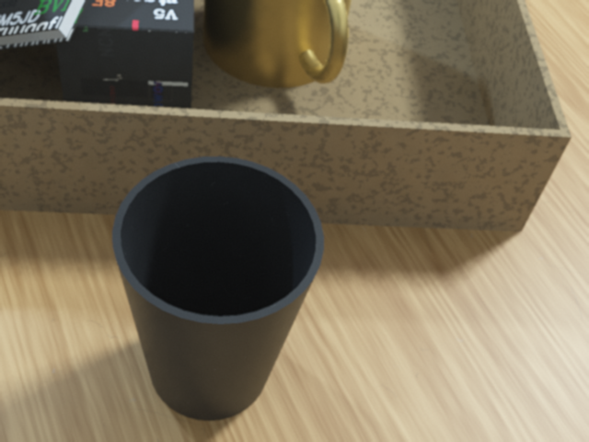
**How much jaw opening does the cup at (217, 268) require? Tell me briefly.**
roughly 7.5 centimetres

